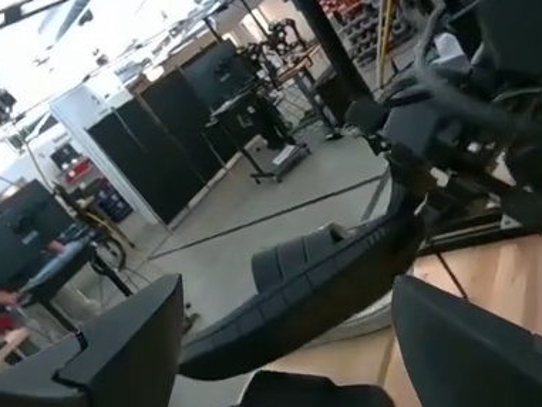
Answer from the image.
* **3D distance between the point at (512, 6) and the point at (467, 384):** 253mm
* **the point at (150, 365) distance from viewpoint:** 78mm
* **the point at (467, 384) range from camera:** 77mm
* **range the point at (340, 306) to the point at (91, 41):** 5243mm
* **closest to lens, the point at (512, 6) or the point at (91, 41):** The point at (512, 6)
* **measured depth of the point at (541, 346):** 71mm
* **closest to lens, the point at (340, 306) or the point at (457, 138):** The point at (457, 138)
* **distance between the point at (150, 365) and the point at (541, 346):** 63mm
